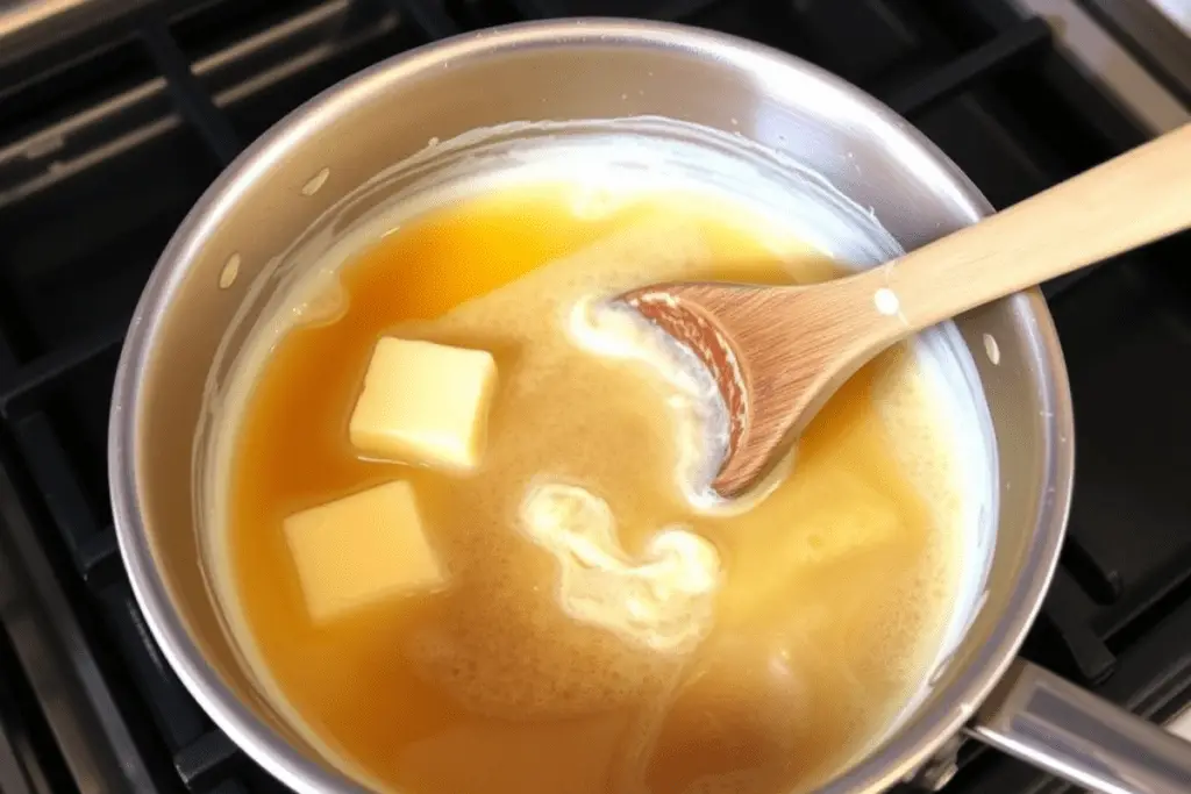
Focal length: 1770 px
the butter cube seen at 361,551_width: 2.7 cm
